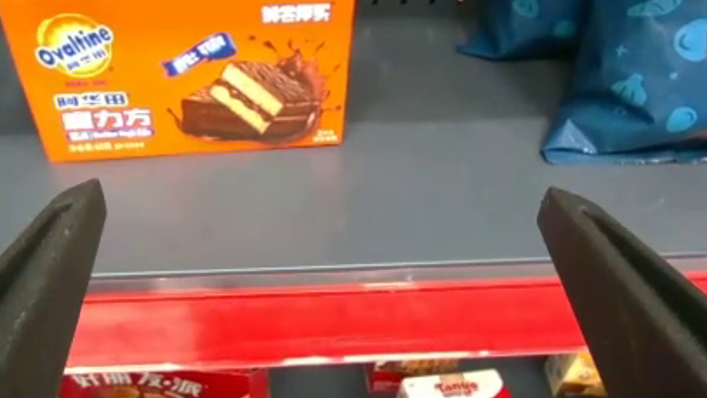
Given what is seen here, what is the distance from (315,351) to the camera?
287mm

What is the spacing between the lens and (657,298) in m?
0.095

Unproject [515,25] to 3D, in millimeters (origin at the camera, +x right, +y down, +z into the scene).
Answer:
(119, -129, 443)

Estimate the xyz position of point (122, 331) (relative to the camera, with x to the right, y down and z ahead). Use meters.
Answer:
(-0.112, 0.064, 0.261)

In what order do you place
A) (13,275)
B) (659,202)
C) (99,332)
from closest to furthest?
(13,275) → (99,332) → (659,202)

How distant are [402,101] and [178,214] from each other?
0.611ft

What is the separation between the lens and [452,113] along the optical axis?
399 mm

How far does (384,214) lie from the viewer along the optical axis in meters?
0.311

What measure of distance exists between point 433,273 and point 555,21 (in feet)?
0.791

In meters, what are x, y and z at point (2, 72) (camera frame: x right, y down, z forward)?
(-0.258, -0.094, 0.391)

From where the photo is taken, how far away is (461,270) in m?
0.286

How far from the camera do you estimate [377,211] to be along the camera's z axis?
31.2 centimetres

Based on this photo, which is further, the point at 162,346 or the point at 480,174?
the point at 480,174

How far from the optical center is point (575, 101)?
0.371m

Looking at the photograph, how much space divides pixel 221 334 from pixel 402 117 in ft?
0.641

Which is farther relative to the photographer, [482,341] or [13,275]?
[482,341]

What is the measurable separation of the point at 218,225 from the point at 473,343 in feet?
0.481

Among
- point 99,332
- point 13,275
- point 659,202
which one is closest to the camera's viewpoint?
point 13,275

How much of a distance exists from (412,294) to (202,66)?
167 mm

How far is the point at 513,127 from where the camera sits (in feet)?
1.281

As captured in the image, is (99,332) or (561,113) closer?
(99,332)

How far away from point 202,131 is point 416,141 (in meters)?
0.135

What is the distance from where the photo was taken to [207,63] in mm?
308
